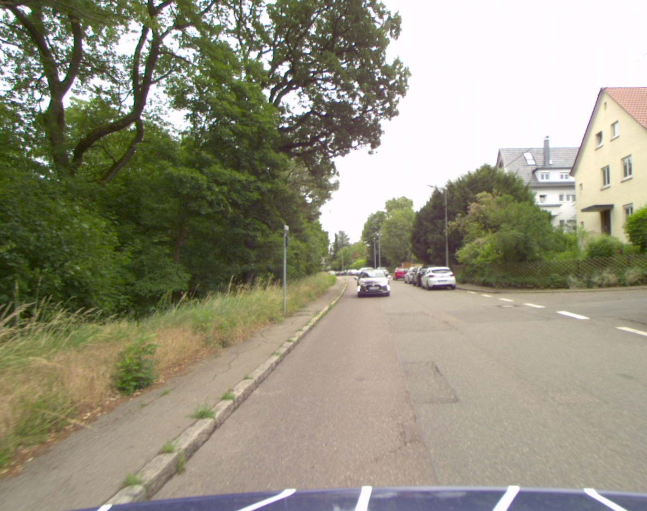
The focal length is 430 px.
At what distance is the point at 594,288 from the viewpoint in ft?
62.2

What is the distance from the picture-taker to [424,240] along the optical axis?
39978mm

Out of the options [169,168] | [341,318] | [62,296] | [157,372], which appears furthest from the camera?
[169,168]

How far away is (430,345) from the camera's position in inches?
340

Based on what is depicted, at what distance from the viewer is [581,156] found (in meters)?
30.7

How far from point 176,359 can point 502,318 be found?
8.93 m

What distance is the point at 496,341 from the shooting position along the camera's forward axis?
338 inches

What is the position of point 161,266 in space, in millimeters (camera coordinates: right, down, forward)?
(-5487, 406, 15790)

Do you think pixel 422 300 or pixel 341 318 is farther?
pixel 422 300

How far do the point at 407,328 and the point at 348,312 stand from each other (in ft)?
16.0

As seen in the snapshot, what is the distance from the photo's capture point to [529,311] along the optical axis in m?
13.0

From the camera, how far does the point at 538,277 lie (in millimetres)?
21256

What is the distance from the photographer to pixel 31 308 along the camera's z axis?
9889 millimetres

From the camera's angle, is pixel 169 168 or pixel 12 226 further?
pixel 169 168

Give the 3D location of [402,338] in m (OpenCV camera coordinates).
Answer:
(1.87, 1.90, 9.71)

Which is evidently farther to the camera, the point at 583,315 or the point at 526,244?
the point at 526,244

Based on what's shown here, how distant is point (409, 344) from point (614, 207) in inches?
992

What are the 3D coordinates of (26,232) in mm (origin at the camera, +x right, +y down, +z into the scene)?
(-6319, -472, 10174)

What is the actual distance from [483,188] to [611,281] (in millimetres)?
16680

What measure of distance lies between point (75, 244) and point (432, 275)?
1921cm

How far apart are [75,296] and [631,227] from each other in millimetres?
24204

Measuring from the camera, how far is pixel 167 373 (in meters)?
6.53

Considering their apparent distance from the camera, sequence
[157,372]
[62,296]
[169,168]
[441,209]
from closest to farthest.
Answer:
[157,372] → [62,296] → [169,168] → [441,209]
